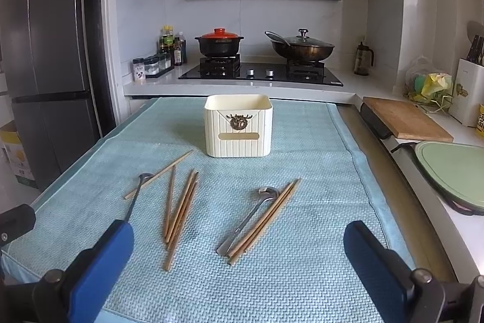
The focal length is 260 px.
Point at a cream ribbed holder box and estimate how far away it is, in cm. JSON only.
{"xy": [238, 122], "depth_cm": 59.8}
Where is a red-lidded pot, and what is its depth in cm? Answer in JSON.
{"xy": [221, 43], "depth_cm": 119.8}
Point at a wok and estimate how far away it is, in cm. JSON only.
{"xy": [298, 49], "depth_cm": 109.7}
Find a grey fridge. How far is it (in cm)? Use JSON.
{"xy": [39, 13], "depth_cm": 91.7}
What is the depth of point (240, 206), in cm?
48.7
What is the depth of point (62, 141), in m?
1.258
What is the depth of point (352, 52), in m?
1.417
